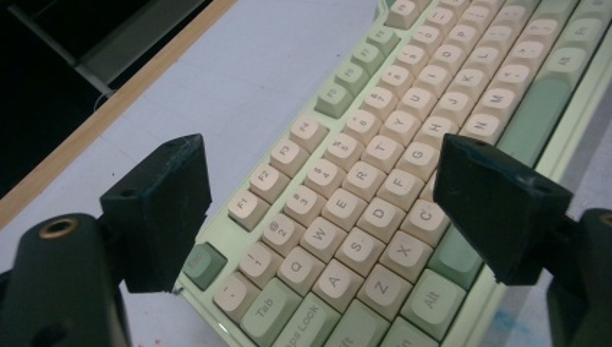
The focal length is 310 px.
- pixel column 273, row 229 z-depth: 15.9 cm
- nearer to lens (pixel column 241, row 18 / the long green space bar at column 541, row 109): the long green space bar at column 541, row 109
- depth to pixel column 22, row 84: 123.5 cm
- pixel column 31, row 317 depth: 4.8 cm
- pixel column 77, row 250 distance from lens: 6.1 cm
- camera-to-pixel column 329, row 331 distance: 13.2 cm
